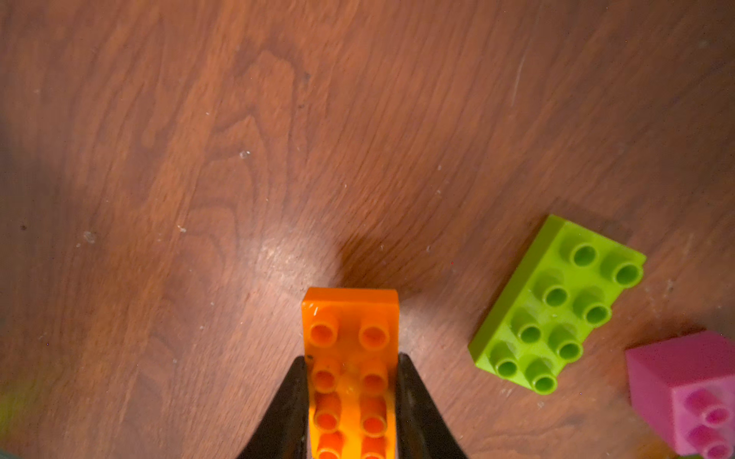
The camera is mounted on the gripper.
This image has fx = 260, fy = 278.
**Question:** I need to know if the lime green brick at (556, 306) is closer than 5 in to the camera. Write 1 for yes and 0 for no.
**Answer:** 1

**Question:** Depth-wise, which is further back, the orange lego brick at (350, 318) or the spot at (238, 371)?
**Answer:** the spot at (238, 371)

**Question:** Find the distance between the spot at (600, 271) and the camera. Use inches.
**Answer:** 3.6 in

